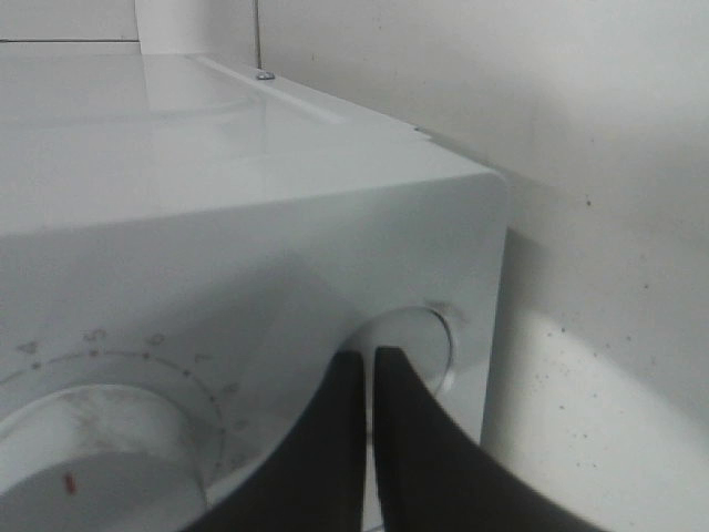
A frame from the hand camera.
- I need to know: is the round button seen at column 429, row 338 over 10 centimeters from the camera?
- Yep
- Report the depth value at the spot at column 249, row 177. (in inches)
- 4.3 inches
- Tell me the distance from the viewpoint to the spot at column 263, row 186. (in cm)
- 10.5 centimeters
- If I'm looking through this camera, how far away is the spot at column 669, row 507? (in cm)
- 11.4 centimeters
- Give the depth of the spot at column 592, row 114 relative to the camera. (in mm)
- 117 millimeters
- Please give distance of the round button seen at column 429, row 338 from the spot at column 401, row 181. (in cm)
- 3.6 centimeters
